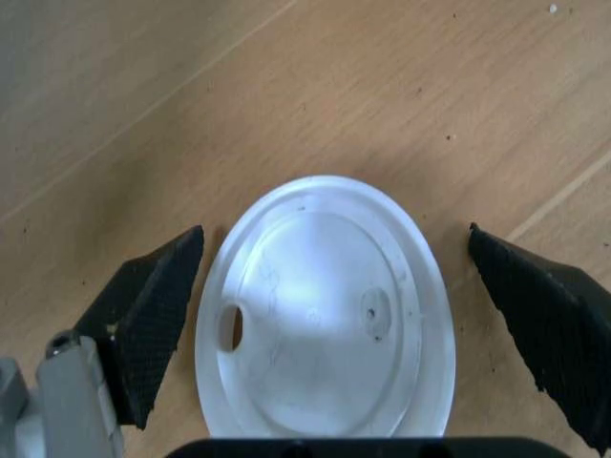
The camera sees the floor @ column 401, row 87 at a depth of 0.15 m.
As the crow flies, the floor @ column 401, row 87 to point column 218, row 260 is 0.10 m.
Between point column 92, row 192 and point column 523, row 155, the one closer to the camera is point column 523, row 155.
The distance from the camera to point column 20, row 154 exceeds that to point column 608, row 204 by 0.06 m.
